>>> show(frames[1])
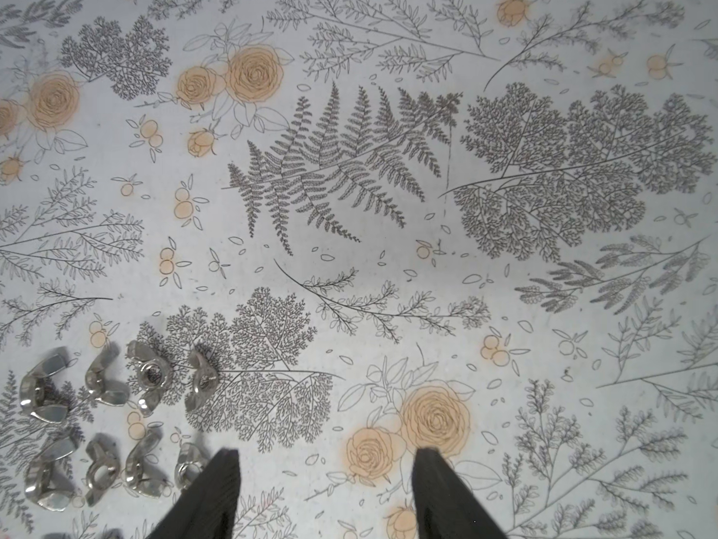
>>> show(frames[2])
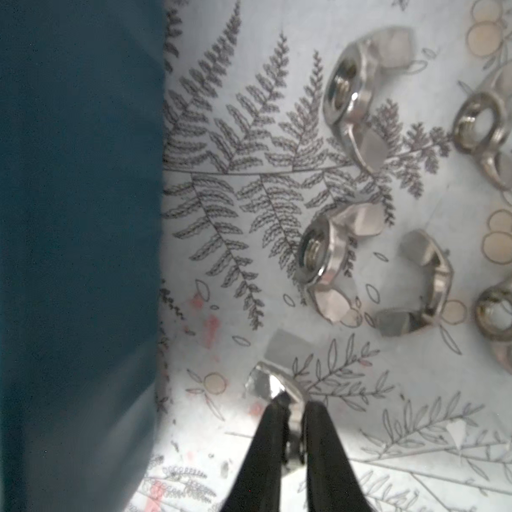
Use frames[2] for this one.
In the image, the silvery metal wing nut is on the right.
